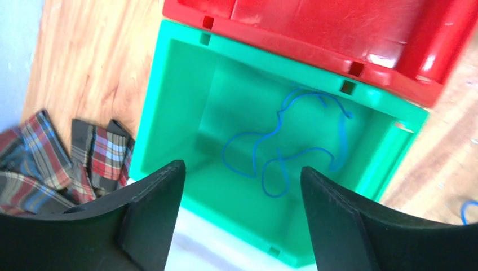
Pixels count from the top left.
[request] Please estimate the fingertips' distance from the bright green bin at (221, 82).
1) 322 mm 2) 553 mm 3) 188 mm 4) 110 mm
[reply] 4
[request] The gripper tips — how far from the plaid cloth at (45, 180)?
1) 145 mm 2) 217 mm 3) 97 mm 4) 325 mm
[reply] 4
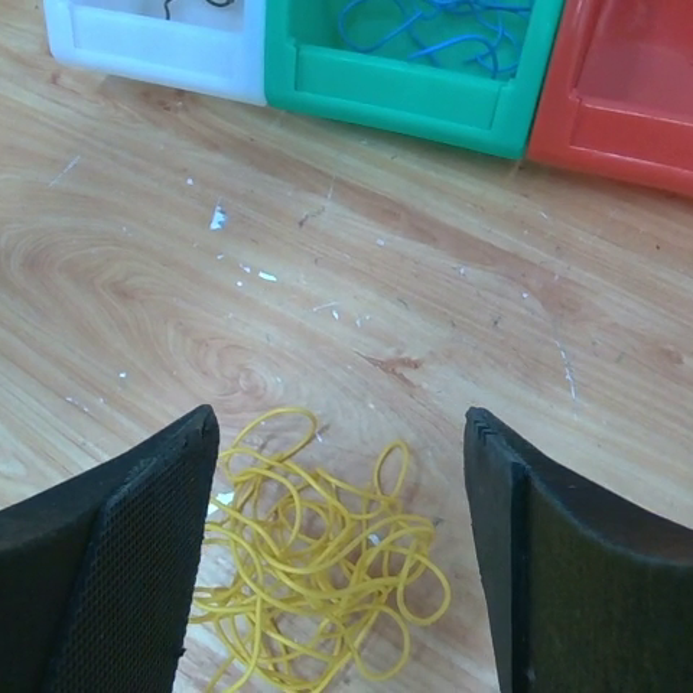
[request] Please estimate the fingertips' distance from the green plastic bin at (455, 104).
1) 1085 mm 2) 582 mm 3) 167 mm 4) 312 mm
[reply] 3
[request] The gripper tips — how far from the white bin at (199, 51)?
1) 219 mm 2) 378 mm 3) 653 mm
[reply] 1
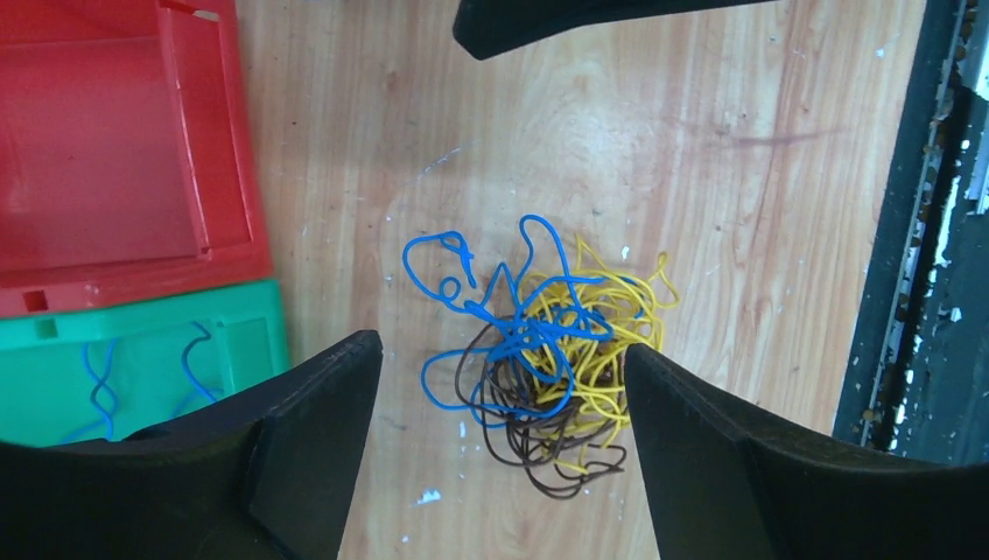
[request] Please estimate the fingertips' distance from the bright green bin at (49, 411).
1) 129 mm 2) 244 mm
[reply] 2
